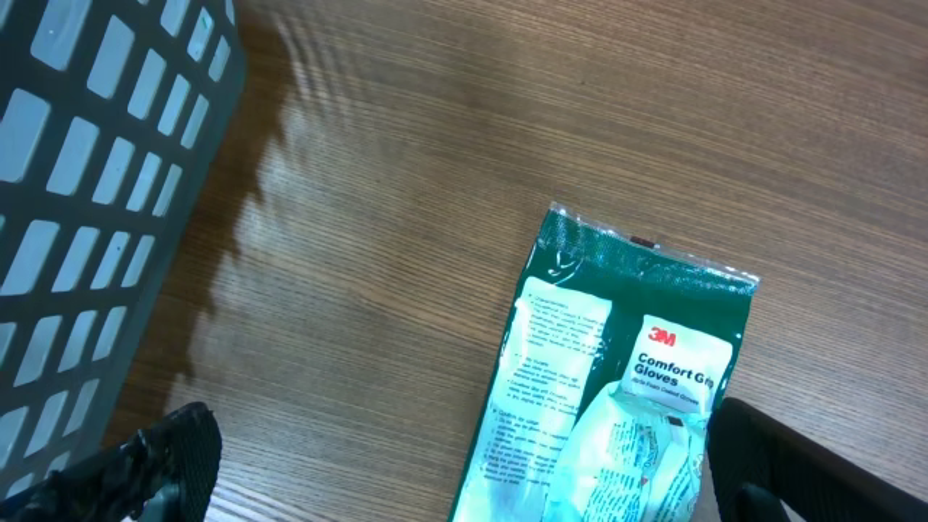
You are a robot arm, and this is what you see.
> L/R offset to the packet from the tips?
Roughly 8.9 centimetres to the right.
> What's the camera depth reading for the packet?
I'd estimate 27.0 centimetres.
